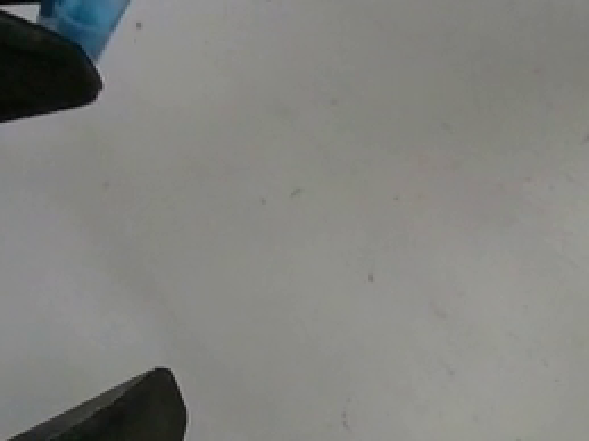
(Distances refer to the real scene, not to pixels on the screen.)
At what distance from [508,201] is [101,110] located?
292 mm

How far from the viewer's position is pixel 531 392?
286mm

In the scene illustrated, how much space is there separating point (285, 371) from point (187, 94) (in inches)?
7.36

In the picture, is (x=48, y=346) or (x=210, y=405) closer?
(x=210, y=405)

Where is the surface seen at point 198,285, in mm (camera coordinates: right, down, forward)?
(-42, 30, 423)

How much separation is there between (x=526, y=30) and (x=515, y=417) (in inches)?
6.22

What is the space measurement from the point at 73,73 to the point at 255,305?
226 mm

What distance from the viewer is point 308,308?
0.37m

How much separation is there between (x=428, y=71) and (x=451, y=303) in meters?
0.11

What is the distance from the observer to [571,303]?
28.9 cm

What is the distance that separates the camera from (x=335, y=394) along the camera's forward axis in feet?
1.12

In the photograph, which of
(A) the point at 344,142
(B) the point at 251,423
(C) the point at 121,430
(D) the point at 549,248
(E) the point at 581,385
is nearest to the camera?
(C) the point at 121,430

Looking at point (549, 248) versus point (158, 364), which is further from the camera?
point (158, 364)

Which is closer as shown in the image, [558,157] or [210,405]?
[558,157]

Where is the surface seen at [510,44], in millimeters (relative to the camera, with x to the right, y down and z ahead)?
(87, -71, 356)

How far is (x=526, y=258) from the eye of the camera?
309 millimetres

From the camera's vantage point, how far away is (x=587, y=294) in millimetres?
287

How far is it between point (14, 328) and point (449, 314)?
280 mm

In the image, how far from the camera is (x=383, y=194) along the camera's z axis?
0.37 m

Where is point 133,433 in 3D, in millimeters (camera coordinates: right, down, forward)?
(-23, 31, 133)

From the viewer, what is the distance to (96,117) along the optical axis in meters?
0.54

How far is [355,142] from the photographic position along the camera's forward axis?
393 millimetres

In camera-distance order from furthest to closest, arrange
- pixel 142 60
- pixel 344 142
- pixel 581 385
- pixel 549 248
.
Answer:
pixel 142 60
pixel 344 142
pixel 549 248
pixel 581 385
